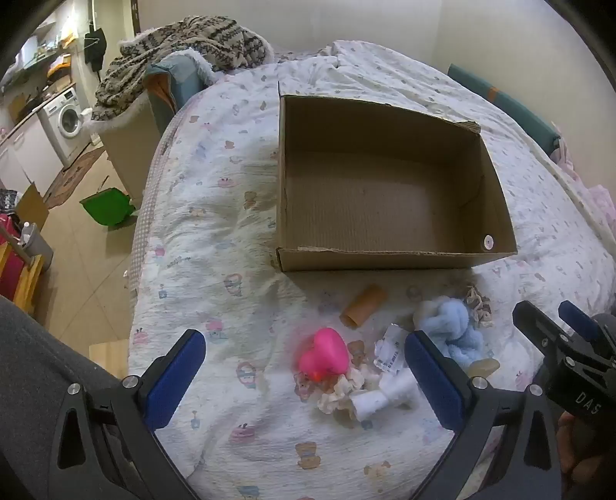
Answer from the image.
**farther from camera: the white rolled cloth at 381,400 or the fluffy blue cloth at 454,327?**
The fluffy blue cloth.

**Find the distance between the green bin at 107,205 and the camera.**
768 millimeters.

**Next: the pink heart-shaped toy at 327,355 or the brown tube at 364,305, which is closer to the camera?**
The pink heart-shaped toy.

